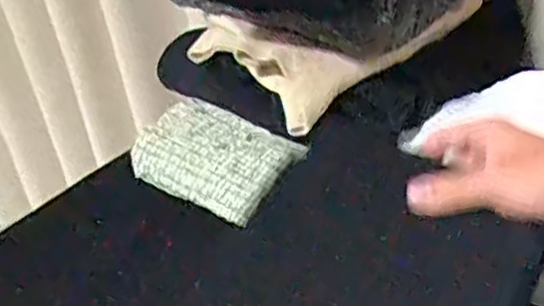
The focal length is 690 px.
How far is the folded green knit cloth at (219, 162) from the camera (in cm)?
63.0
